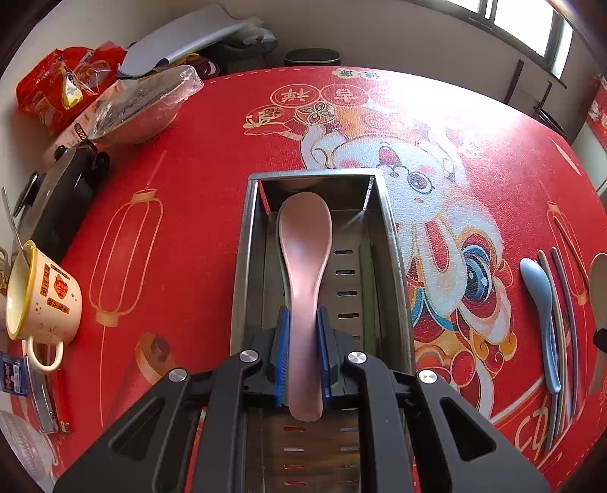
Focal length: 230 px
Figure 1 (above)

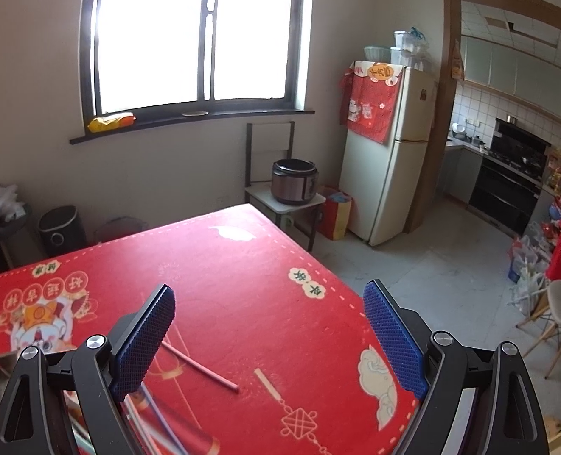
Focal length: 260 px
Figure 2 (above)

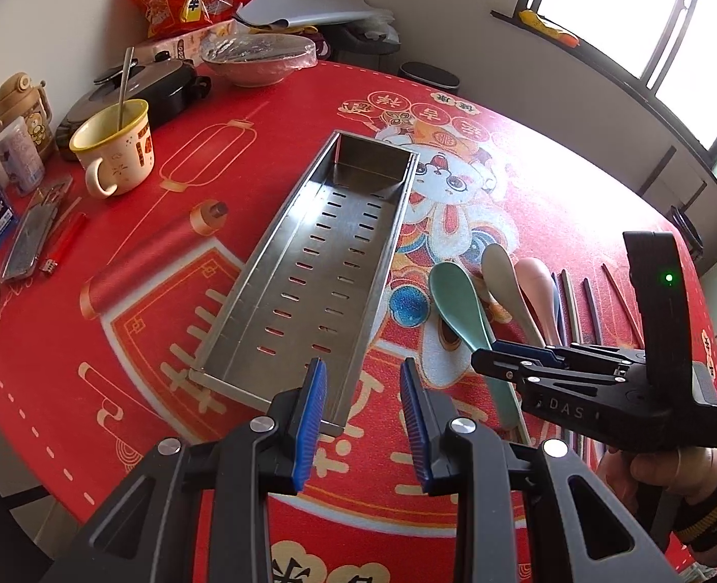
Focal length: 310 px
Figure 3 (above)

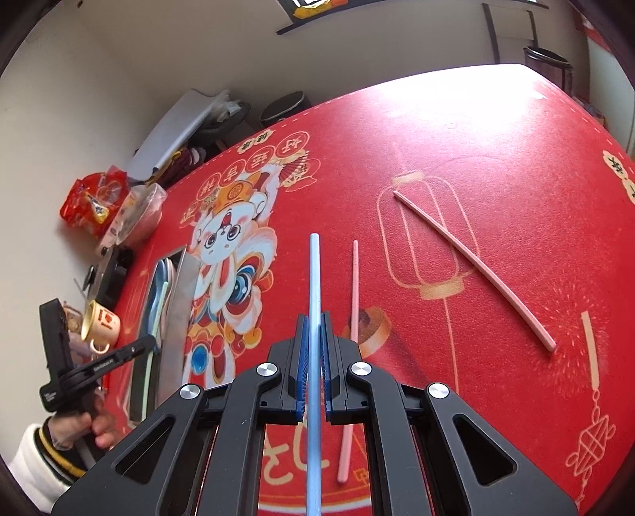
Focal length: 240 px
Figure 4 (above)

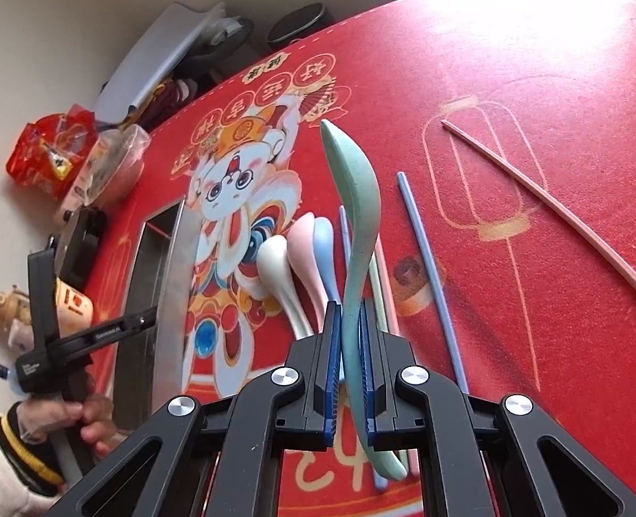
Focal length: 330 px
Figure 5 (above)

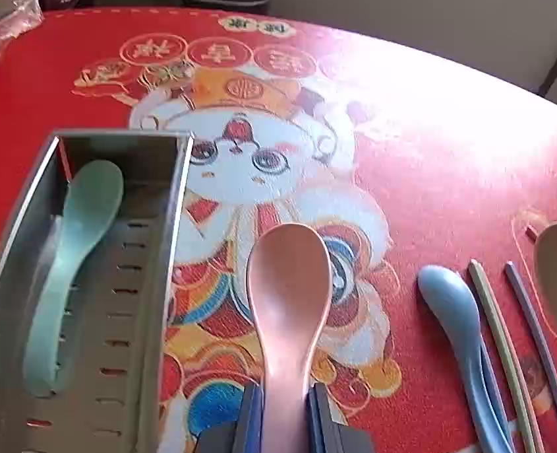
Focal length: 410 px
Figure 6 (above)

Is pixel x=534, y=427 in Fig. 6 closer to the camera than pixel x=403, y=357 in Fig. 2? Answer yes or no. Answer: No
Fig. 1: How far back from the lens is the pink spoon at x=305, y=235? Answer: About 14.6 centimeters
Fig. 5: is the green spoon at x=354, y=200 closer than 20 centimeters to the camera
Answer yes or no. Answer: Yes
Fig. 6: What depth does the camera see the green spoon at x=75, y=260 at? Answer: About 20.3 centimeters
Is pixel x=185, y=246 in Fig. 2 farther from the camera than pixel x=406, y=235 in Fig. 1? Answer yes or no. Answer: Yes
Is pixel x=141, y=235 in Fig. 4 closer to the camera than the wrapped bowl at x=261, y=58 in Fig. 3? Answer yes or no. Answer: No
